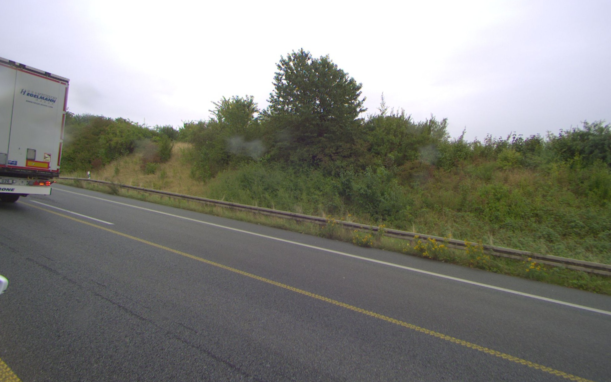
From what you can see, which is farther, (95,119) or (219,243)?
(95,119)

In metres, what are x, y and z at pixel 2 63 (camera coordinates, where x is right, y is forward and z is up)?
(-7.99, 8.52, 3.23)

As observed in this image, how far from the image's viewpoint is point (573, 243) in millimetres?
12022

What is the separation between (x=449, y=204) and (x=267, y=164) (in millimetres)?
12362

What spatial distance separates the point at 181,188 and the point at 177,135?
19.1 m

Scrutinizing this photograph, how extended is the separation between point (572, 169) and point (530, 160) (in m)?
1.96

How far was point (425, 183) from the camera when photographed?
1919 cm

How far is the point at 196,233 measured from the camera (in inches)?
383

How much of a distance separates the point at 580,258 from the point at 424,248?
481 cm

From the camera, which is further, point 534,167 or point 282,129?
point 282,129

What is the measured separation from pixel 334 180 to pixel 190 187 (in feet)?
38.8

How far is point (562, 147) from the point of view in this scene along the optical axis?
17.9 m

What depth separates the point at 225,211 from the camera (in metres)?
17.0

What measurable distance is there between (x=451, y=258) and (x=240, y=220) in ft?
31.7

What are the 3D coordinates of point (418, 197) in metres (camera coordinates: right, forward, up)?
(6.32, 17.79, -0.34)

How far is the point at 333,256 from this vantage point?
895 cm

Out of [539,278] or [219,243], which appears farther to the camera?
[539,278]

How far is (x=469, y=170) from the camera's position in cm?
1906

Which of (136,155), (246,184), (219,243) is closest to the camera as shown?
(219,243)

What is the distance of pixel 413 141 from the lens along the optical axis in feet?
66.2

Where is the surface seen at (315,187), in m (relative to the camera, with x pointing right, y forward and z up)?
(0.63, 20.19, 0.21)

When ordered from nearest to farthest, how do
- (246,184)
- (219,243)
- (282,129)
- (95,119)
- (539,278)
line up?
(219,243) → (539,278) → (246,184) → (282,129) → (95,119)

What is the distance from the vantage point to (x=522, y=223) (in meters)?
14.1
